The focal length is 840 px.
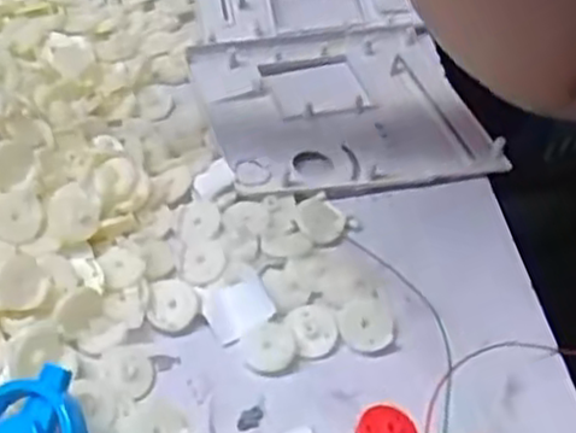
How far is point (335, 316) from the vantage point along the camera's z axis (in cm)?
37.1

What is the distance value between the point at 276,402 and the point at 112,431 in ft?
0.221

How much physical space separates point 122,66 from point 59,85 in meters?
0.048

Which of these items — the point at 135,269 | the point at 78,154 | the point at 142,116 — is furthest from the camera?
the point at 142,116

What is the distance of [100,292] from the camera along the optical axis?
1.188ft

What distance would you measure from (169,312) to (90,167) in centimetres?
9.0

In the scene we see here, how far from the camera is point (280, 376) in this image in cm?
35.4

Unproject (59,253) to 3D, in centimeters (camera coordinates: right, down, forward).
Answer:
(-10.2, 1.7, 36.6)

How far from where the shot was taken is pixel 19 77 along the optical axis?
44.1cm

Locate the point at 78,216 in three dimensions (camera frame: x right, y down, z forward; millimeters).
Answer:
(-95, 0, 372)

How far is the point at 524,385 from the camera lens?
364 millimetres

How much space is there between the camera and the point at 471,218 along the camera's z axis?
0.424 m

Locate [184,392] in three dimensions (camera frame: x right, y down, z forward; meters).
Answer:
(-0.043, 0.073, 0.348)

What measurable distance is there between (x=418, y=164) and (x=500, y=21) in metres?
0.115

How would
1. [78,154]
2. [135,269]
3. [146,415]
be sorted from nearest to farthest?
[146,415] < [135,269] < [78,154]

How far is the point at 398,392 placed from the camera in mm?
352

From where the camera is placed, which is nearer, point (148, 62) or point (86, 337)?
point (86, 337)

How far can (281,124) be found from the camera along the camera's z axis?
45.3 cm

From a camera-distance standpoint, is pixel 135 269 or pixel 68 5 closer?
pixel 135 269

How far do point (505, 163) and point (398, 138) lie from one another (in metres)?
0.055

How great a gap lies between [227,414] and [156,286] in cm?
6.9

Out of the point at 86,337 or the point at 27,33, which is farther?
the point at 27,33

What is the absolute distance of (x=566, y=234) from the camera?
1.043m
